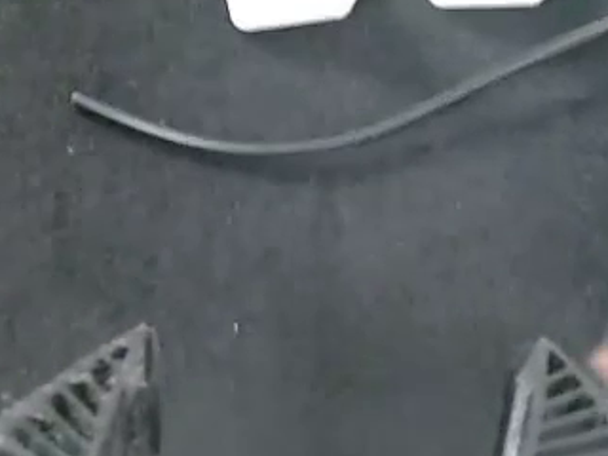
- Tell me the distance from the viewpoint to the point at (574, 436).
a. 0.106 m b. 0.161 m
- a
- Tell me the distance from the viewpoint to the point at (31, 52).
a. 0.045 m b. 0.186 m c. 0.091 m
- b
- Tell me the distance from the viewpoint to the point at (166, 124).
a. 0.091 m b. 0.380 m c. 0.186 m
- c
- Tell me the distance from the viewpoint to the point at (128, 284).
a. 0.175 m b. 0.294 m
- a
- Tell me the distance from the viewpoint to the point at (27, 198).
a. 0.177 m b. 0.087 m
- a
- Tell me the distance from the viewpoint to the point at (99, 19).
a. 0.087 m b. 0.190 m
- b
